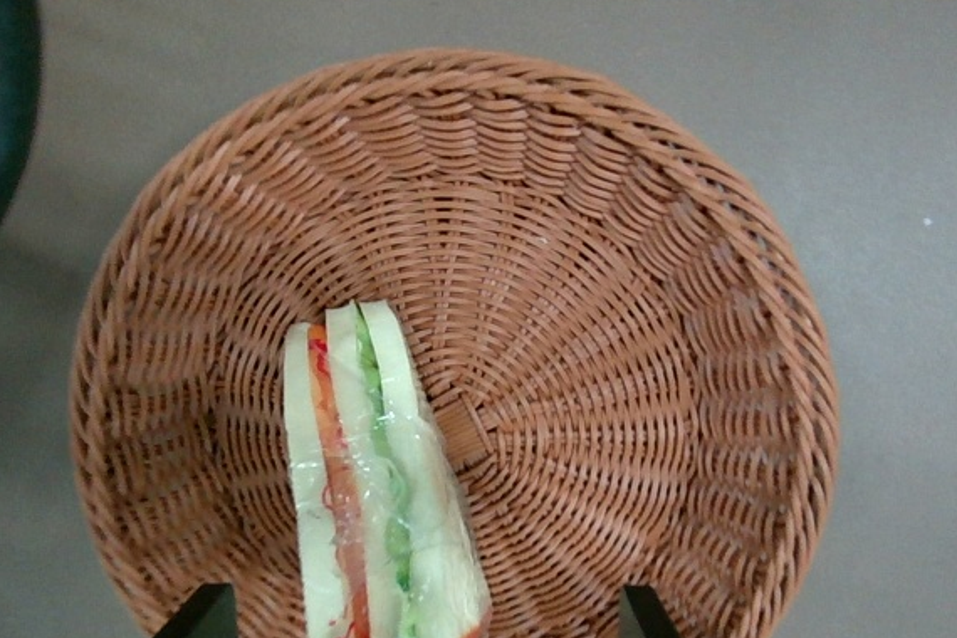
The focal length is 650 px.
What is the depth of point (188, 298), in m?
0.265
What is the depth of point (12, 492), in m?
0.317
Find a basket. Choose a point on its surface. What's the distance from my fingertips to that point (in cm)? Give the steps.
Where the fingertips would meet: pixel (433, 595), depth ≈ 16.3 cm
Basket: pixel (645, 311), depth ≈ 27.3 cm
Ahead = object depth − fingertip depth = 27.3 − 16.3 = 11.0 cm
Right of the fingertips ≈ 8.1 cm
Down from the fingertips ≈ -8.4 cm
Total distance = √(ahead² + right² + down²) = √(11.0² + 8.1² + (-8.4)²) = 16.0 cm
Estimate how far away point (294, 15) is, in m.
0.272
